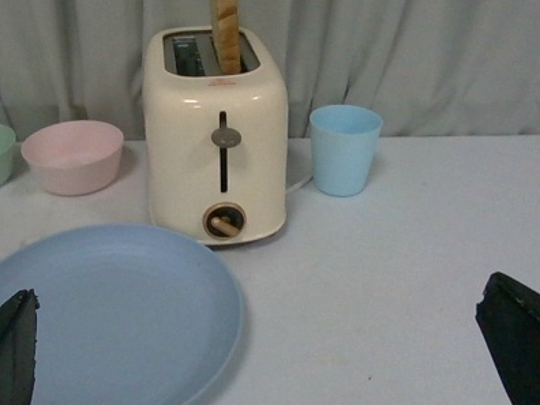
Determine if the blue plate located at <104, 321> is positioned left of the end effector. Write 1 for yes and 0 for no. 1
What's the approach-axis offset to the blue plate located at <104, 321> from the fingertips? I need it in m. 0.247 m
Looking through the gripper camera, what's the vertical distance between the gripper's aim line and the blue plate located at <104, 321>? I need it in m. down: 0.258 m
